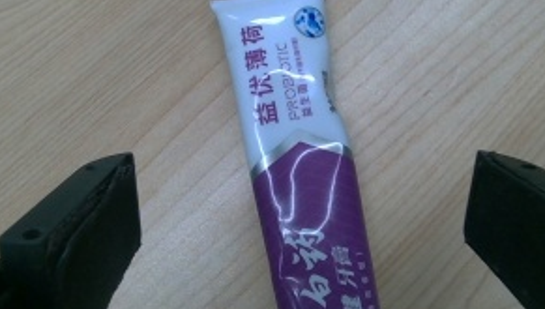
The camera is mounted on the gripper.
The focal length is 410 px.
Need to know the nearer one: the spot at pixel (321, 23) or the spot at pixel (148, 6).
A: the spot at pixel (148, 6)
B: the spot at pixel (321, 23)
B
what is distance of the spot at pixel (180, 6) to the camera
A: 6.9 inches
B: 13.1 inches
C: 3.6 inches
A
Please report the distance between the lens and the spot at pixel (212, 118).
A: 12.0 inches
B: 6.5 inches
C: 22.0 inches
B
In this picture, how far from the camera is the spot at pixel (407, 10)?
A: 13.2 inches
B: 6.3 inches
B
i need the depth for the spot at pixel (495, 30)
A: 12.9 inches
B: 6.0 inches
B
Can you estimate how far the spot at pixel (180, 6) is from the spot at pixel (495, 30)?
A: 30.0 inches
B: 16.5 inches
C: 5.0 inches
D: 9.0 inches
C
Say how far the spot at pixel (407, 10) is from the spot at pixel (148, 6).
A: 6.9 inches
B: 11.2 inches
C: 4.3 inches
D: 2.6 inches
C
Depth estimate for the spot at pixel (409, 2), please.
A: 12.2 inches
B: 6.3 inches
B
